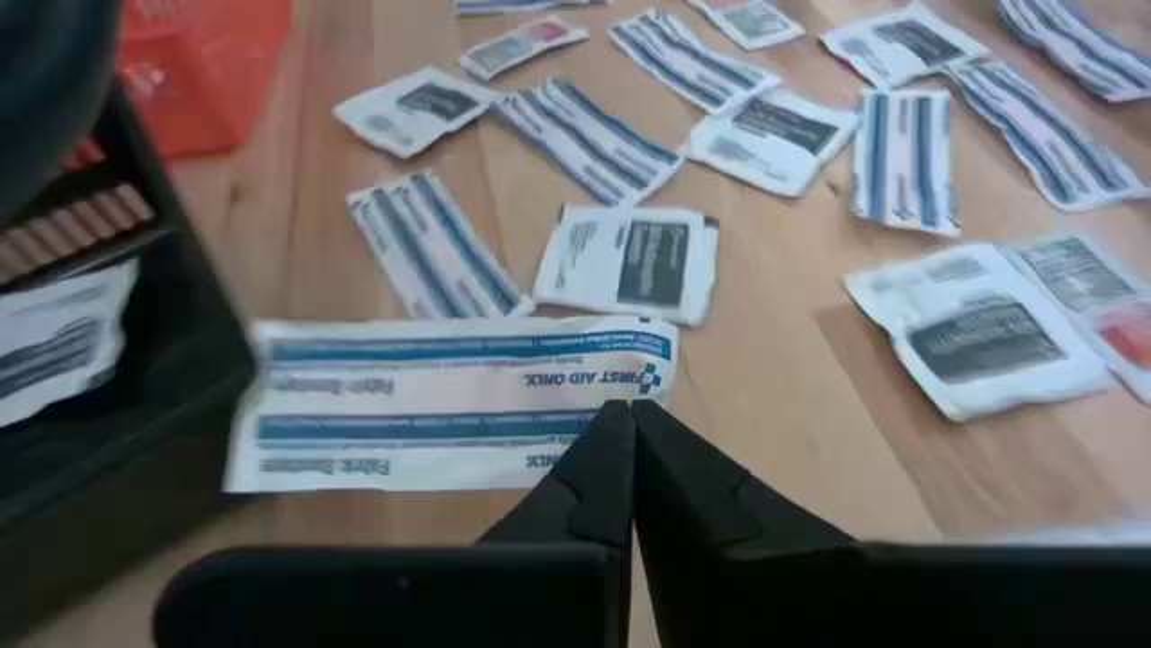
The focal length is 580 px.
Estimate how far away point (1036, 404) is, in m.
0.157
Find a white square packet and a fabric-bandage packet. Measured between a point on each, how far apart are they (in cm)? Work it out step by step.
White square packet: pixel (630, 258), depth: about 19.6 cm
Fabric-bandage packet: pixel (450, 279), depth: about 19.8 cm
Difference across the image: about 6.1 cm
Depth difference = 19.8 - 19.6 = 0.2 cm
Straight-line distance = sqrt(difference across the image^2 + depth difference^2) = sqrt(6.1^2 + 0.2^2) = 6.1 cm
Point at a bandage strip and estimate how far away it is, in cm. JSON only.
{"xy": [1085, 179], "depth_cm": 20.5}
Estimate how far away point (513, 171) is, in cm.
23.1
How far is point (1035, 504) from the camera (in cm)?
14.2
